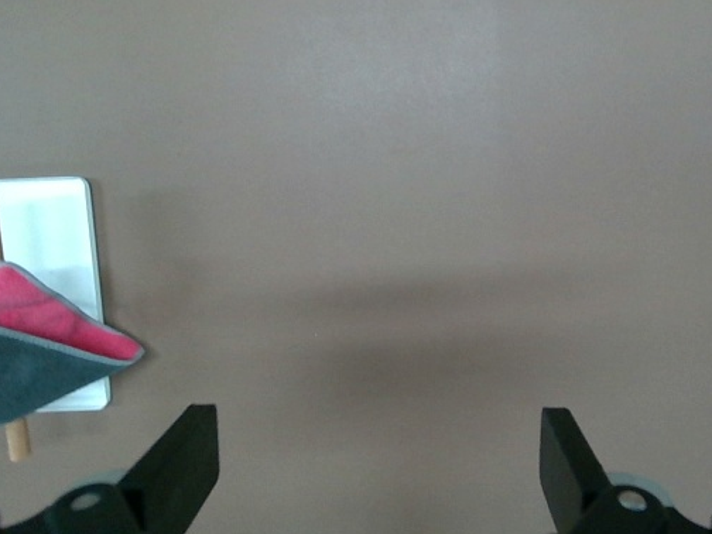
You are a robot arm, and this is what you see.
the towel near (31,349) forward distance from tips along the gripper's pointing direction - 27.8cm.
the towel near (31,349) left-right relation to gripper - Left.
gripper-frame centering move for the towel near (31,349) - Left by 30.9cm and down by 7.9cm.
